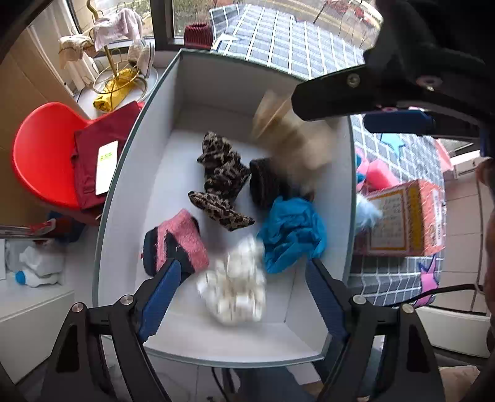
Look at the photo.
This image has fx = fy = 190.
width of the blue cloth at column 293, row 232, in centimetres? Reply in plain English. The width of the blue cloth at column 293, row 232 is 6.5 centimetres.
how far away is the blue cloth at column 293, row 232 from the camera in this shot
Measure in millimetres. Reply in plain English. From the lens, the blue cloth at column 293, row 232 is about 184 millimetres away.
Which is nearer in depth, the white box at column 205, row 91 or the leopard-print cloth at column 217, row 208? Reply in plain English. Between the white box at column 205, row 91 and the leopard-print cloth at column 217, row 208, the one more in the foreground is the leopard-print cloth.
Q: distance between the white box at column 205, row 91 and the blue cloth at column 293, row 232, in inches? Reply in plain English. As the crow flies, the white box at column 205, row 91 to the blue cloth at column 293, row 232 is 8.0 inches.
